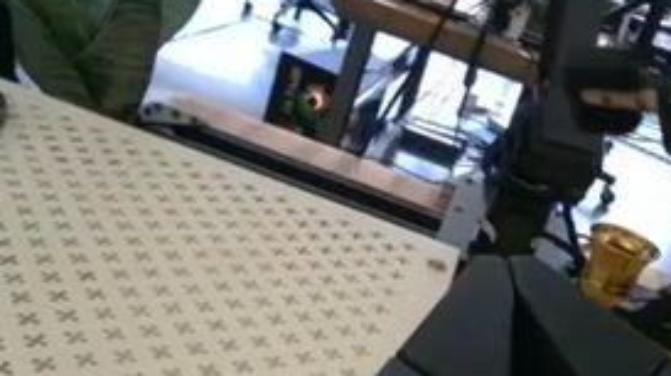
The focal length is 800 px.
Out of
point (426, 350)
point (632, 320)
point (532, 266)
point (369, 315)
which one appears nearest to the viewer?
point (426, 350)

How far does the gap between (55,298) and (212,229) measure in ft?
0.251

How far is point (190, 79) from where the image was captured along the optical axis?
3598mm

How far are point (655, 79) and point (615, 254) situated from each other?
0.400ft

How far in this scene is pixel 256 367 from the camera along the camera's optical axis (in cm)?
27.7

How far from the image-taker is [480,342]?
0.255ft

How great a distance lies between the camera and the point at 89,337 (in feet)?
0.885

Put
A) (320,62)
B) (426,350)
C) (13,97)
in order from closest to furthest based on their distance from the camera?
(426,350) < (13,97) < (320,62)

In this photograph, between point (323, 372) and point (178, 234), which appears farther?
point (178, 234)

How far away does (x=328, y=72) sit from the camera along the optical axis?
2748 millimetres

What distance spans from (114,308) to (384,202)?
53.6 cm

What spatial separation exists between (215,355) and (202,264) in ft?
0.165

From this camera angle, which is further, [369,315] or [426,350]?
[369,315]

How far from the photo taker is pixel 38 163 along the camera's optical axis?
14.04 inches

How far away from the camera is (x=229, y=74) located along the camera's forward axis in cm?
377.4

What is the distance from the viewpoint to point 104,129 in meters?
0.409

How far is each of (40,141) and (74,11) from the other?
164mm

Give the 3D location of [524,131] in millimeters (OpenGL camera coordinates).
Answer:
(168, 50, -690)

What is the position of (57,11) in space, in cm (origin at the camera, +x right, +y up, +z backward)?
(-17.0, 11.0, -51.3)

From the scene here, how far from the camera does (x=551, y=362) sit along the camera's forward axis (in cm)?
7.8

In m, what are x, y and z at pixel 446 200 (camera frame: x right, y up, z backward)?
(0.123, -0.013, -0.870)
